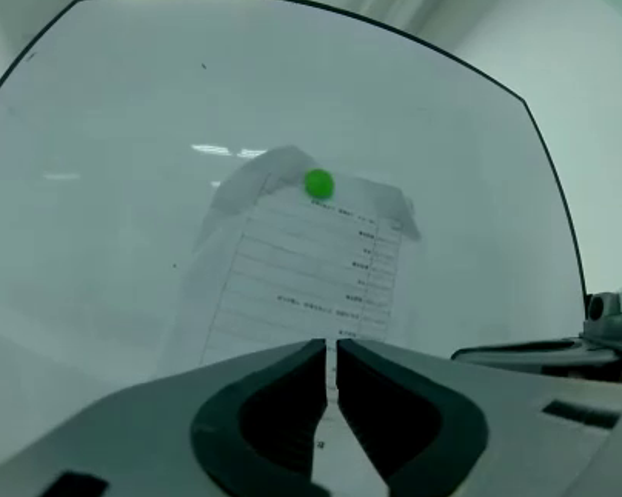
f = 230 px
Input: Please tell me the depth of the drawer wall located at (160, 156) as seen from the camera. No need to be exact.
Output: This photo doesn't show any drawer wall.
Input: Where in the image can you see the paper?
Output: (307, 259)
